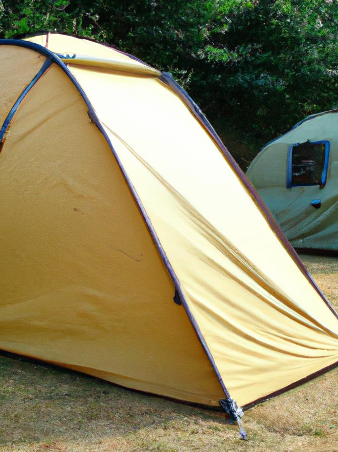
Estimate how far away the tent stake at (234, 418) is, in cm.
281.6
